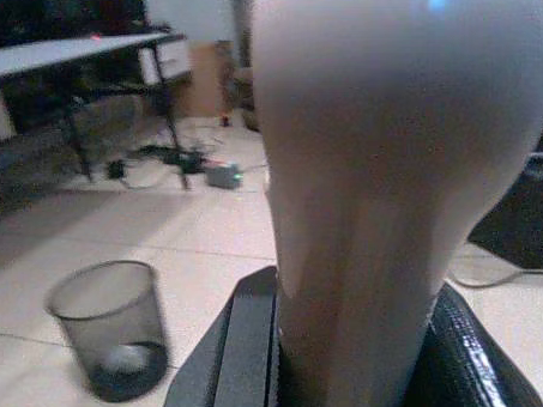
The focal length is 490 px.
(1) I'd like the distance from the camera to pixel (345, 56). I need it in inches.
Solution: Its depth is about 2.2in.
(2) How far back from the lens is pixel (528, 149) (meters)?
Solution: Roughly 0.066m from the viewpoint.
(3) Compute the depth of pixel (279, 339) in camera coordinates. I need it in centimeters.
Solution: That's 6.9cm.
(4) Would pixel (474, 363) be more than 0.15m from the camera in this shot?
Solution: no
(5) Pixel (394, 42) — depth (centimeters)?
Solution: It's 5.3cm away.
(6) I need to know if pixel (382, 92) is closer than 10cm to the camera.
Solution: yes
